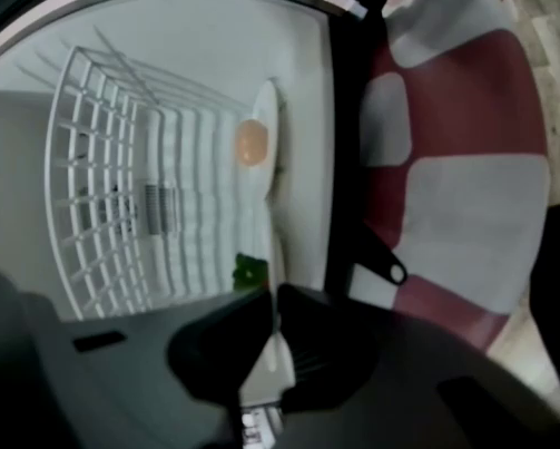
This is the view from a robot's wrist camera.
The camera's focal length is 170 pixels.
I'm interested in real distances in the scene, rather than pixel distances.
[request] Checking: how far is pixel column 192, row 81 from pixel column 414, row 289?
[reply] 295 mm
[request] Of pixel column 415, row 146 and pixel column 146, row 117, which lies nearer to the camera?
[reply] Pixel column 415, row 146
[request] Quick one: depth of pixel column 192, row 81?
[reply] 145 mm
[request] Let me know the depth of pixel column 265, row 119.
[reply] 161 mm
